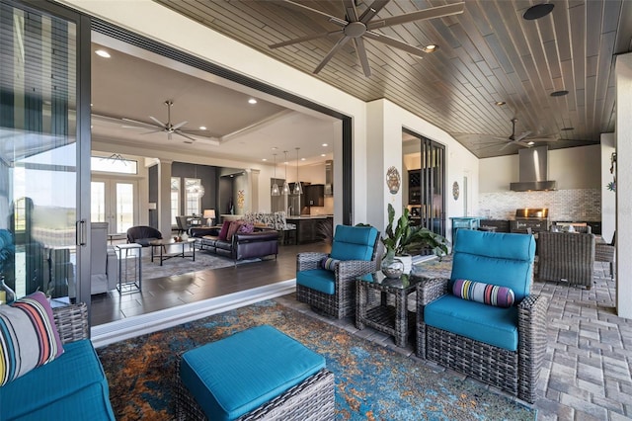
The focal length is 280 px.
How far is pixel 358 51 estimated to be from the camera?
8.91 ft

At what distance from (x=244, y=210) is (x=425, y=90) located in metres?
9.22

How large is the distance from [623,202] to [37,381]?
526cm

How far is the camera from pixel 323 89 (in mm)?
4523

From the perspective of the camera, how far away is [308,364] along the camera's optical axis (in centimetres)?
141

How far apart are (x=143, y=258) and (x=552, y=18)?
26.5ft

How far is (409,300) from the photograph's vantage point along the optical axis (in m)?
3.73

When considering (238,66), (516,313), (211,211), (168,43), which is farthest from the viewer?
(211,211)

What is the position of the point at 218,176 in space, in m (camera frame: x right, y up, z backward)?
(-4.75, 1.66, -13.90)

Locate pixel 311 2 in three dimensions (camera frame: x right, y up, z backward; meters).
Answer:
(-0.04, 2.00, -2.74)

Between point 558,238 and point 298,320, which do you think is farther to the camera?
point 558,238

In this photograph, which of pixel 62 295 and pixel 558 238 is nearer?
pixel 62 295

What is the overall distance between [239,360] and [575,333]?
3.27 m

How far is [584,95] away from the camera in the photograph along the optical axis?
4.92m

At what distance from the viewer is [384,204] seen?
5.18 m

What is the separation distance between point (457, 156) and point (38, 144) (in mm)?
9031

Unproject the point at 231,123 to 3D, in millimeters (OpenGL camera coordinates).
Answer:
(-1997, 2067, -6734)

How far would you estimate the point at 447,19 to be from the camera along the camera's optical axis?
9.65 feet

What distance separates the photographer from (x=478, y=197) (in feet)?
34.9

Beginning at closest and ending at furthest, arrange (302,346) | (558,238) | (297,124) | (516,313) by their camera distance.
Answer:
(302,346), (516,313), (558,238), (297,124)

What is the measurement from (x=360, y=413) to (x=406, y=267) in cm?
146

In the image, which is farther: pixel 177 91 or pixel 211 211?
pixel 211 211

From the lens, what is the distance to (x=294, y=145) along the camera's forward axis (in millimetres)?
8555
